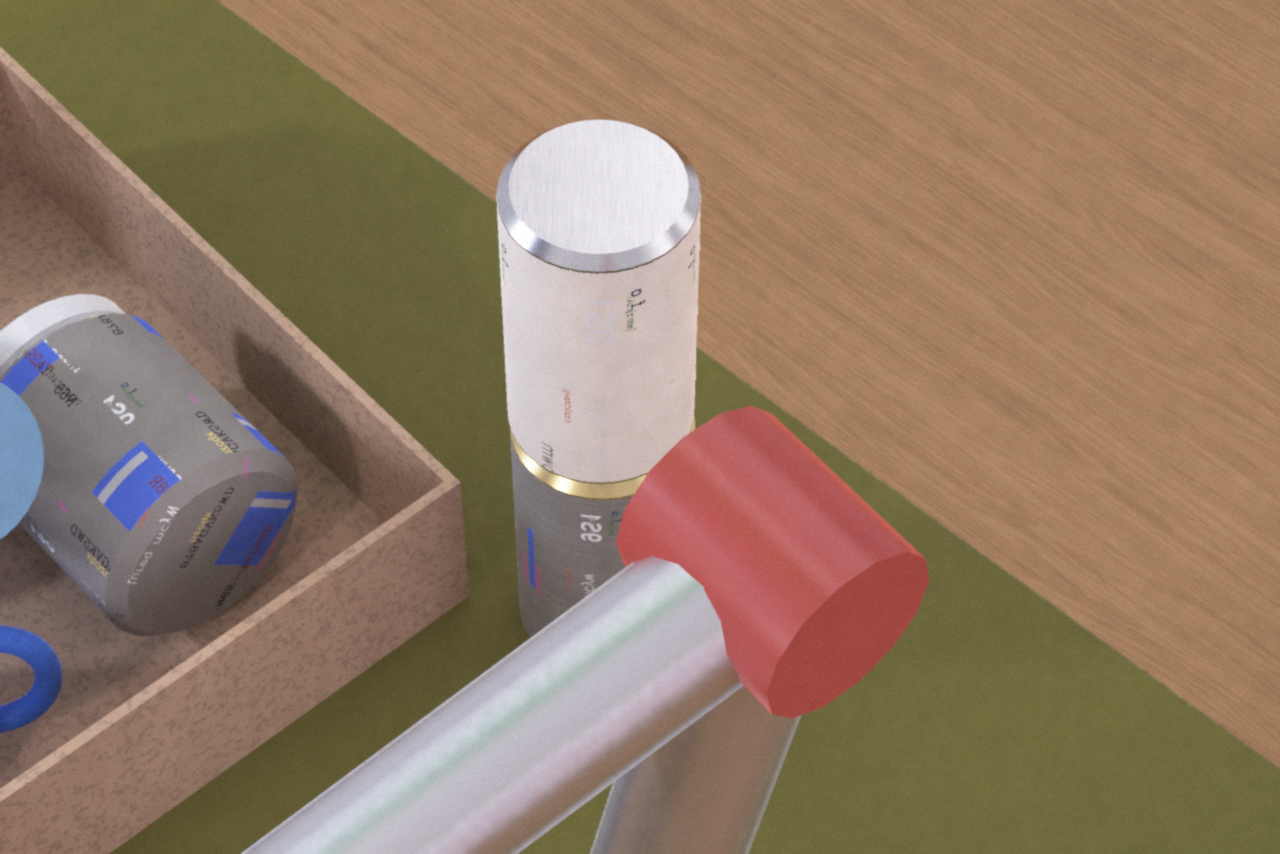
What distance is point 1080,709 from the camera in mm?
1107

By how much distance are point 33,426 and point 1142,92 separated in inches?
54.51

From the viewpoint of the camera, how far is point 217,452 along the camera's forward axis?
106.8 cm

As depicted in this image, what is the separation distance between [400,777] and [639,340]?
28.0 cm

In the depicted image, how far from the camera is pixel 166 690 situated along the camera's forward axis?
1.026 metres

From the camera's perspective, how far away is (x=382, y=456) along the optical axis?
1.115 m

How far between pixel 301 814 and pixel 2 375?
43.0cm

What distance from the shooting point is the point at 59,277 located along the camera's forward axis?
4.039ft

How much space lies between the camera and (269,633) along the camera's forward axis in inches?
41.35

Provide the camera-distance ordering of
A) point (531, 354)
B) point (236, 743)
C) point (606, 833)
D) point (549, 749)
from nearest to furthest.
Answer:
point (549, 749), point (606, 833), point (531, 354), point (236, 743)

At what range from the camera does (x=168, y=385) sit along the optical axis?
1090 mm

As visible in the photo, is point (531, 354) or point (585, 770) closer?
point (585, 770)

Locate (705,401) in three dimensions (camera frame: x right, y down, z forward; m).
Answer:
(0.027, -0.010, 1.196)

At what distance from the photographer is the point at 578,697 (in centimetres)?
70.1

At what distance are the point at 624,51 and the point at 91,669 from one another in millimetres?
1207

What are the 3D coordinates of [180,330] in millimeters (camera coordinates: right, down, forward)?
(-191, -40, 1214)

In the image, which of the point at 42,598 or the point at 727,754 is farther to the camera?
the point at 42,598

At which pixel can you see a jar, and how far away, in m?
[142, 468], 1.062 m
